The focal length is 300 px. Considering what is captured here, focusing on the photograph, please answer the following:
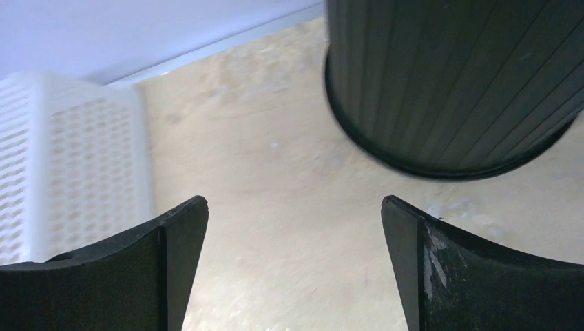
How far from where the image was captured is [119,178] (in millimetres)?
312

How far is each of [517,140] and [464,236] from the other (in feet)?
0.552

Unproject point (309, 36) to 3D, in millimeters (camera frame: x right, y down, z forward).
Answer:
(14, -158, 351)

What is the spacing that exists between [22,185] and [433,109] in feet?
1.091

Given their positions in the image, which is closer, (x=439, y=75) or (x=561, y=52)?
(x=561, y=52)

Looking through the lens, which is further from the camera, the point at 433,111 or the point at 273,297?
the point at 273,297

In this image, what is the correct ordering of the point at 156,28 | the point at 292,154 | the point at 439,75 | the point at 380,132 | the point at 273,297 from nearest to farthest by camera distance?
the point at 439,75 → the point at 380,132 → the point at 273,297 → the point at 292,154 → the point at 156,28

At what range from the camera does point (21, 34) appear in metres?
0.323

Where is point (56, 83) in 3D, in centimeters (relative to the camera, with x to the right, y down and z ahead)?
(-23.9, -8.7, 29.3)

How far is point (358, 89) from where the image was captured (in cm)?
23.1

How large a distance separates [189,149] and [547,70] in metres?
0.319

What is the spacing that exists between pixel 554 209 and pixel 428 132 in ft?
0.470

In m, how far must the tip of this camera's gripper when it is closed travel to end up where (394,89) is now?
0.109

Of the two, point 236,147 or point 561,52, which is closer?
point 561,52

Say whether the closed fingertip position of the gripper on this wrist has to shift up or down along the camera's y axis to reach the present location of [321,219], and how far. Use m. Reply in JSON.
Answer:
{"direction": "down", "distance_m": 0.033}

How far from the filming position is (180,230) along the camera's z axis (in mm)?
114

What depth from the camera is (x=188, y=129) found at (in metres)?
0.352

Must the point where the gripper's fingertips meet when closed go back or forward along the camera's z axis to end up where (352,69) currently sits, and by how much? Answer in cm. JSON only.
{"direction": "forward", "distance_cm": 7.0}

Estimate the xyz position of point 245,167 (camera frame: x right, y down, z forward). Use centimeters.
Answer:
(-5.7, -0.4, 32.6)

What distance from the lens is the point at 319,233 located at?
0.292 metres

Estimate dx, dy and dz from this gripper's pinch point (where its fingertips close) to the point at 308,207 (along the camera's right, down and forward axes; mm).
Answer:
(13, 21, 151)

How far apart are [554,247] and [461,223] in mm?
73

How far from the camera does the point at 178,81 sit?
1.224 feet

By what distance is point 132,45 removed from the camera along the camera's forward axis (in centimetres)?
36.7

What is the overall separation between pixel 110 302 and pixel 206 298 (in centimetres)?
25.0

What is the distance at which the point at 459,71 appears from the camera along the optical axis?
0.522 ft

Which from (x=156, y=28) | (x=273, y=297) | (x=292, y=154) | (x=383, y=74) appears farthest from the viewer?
(x=156, y=28)
